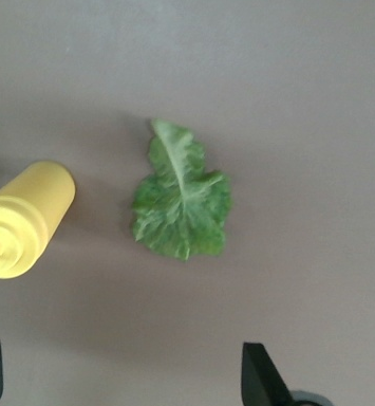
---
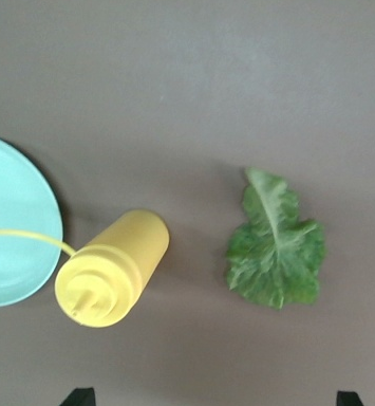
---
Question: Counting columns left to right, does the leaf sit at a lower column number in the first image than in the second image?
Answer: Yes.

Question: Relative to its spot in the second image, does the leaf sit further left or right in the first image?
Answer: Left.

